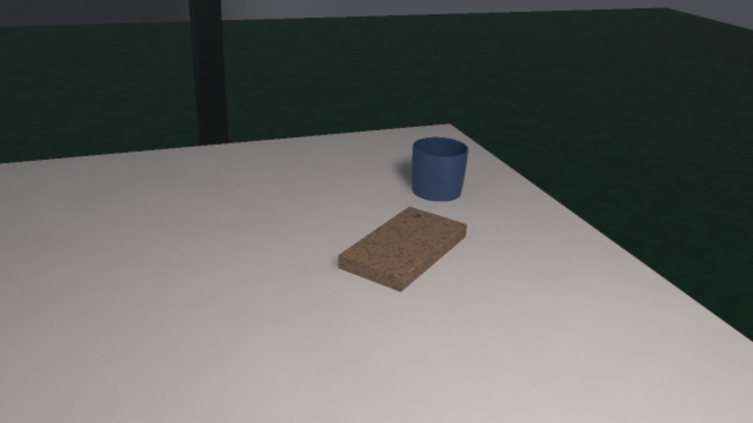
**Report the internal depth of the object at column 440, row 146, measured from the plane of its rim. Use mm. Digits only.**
46

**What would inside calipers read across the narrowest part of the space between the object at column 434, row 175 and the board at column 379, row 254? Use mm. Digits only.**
47

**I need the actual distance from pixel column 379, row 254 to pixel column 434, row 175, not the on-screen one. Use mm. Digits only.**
146

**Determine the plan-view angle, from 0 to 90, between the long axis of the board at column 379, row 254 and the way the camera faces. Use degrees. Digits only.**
32

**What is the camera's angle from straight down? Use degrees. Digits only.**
64

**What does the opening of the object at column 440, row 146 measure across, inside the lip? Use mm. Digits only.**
54

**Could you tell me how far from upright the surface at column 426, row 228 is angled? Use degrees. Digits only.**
90

